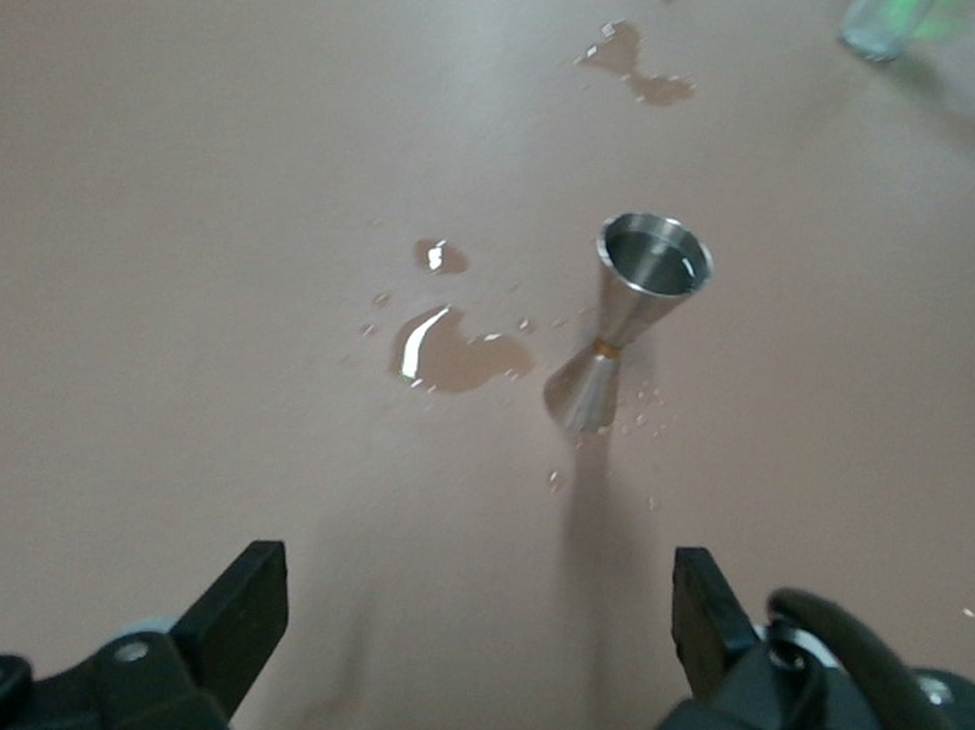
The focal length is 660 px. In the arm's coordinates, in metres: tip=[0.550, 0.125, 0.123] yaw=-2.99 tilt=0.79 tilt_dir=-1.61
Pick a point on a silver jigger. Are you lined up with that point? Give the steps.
Silver jigger: at (654, 263)
Spot straight below the gripper: (440, 684)
Gap right in the image ≈ 0.077 m
Gap up in the image ≈ 0.150 m
Image right, in the arm's axes = (cos(yaw), sin(yaw)) = (cos(-2.99), sin(-2.99)) = (-0.989, -0.151)
Image up, in the arm's axes = (-sin(yaw), cos(yaw)) = (0.151, -0.989)
Move = gap right · image right + gap up · image up = 0.077 · (-0.989, -0.151) + 0.150 · (0.151, -0.989) = (-0.054, -0.160) m
New position = tip + move = (0.550, 0.125) + (-0.054, -0.160) = (0.496, -0.035) m
Distance to move = √((-0.054)² + (-0.160)²) = 0.169 m
Lined up (within 0.02 m)? 0.169 ≥ 0.02, so no
